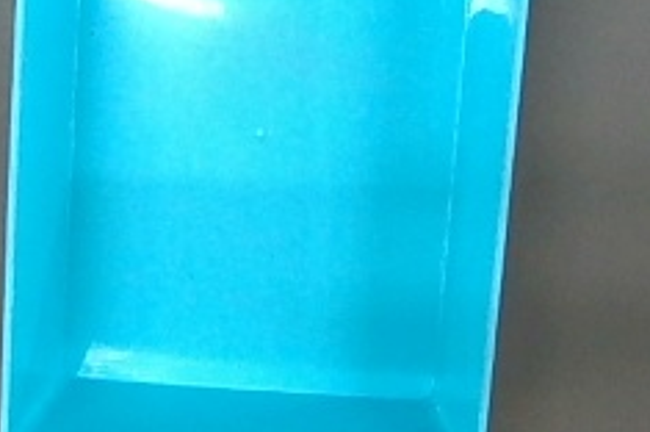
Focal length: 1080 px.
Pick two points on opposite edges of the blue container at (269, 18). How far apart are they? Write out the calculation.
True size ≈ 24.6 cm
Edges: (13, 125), (509, 156)
Size in pixels = √((509 − 13)² + (156 − 125)²) = 497 px
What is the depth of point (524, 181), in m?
0.621
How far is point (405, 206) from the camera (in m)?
0.622
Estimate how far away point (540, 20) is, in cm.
60.9
